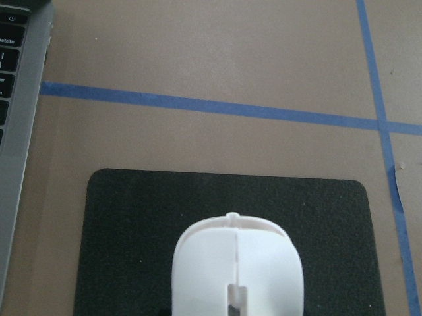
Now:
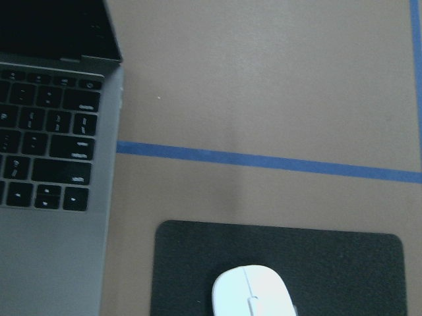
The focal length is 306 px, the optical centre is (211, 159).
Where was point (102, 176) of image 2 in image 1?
[23, 115]
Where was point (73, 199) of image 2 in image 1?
out of view
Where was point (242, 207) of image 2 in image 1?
[192, 153]
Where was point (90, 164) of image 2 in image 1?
[6, 102]
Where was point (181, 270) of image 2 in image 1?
[122, 224]
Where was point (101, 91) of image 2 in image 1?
[25, 26]
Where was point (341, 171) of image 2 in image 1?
[297, 117]
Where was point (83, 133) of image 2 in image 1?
[0, 68]
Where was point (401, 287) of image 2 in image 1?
[370, 236]
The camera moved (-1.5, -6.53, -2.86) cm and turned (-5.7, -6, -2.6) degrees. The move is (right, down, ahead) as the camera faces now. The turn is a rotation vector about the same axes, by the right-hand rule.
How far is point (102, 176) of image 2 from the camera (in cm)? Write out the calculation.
In image 1: (23, 115)
Lens distortion: small
Corrected for the turn = (23, 115) rotated by (5.7, 6, 2.6) degrees = (64, 79)
Shift in y = 79 − 176 = -97 px
Pixels from centre = 79 − 159 = -80 px
Depth = (focal length × move down − pixels from centre × move ahead) ÷ shift = (306 × (-6.53) − (-80) × (-2.86)) ÷ (-97) = (-1998.18 − 228.8) ÷ (-97) = -2226.98 ÷ (-97) = 23.0 cm
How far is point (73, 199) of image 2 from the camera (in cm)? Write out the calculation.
In image 1: out of view, so can't triangulate
Estimated depth ≈ 22.5 cm
